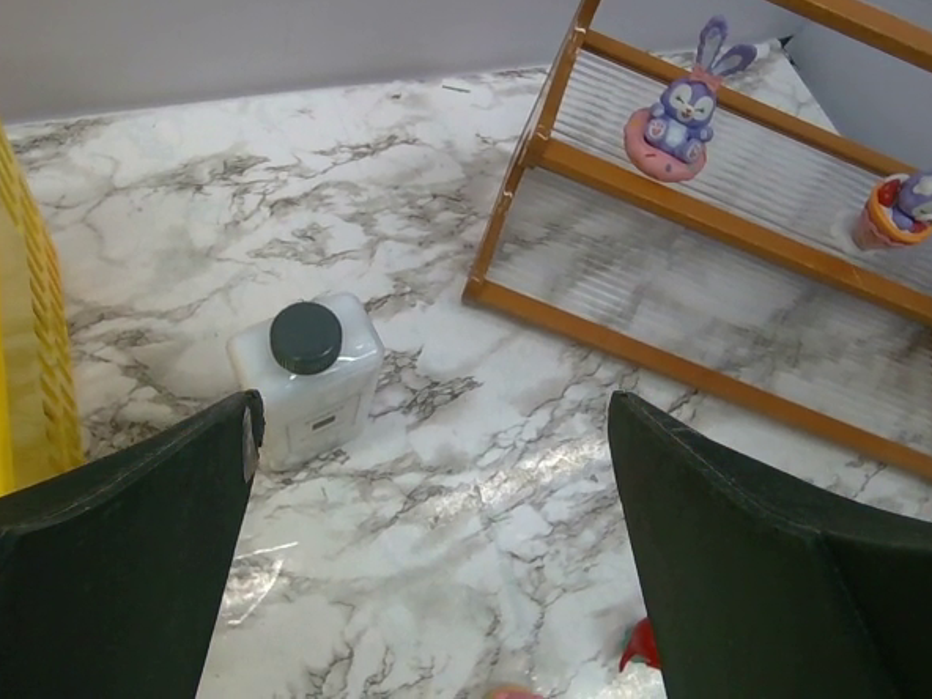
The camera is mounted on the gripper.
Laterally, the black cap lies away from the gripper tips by 7.0 cm to the left.
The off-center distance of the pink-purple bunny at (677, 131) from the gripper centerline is 15.6 cm to the right.
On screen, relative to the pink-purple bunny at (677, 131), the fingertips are lower.
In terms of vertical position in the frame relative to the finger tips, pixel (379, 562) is further down.
